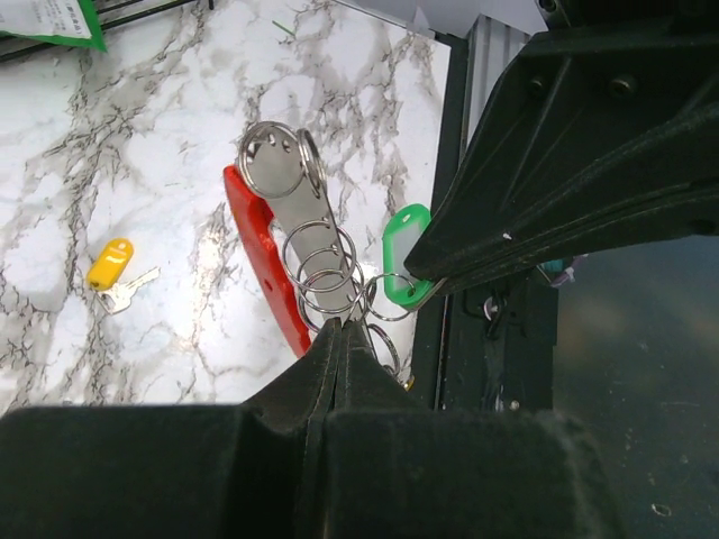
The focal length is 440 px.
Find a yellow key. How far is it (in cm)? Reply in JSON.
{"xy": [116, 255], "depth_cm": 37.0}
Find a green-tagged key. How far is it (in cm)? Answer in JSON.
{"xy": [406, 227], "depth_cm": 17.2}
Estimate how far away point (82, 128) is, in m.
0.396
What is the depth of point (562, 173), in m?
0.121
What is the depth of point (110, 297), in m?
0.363
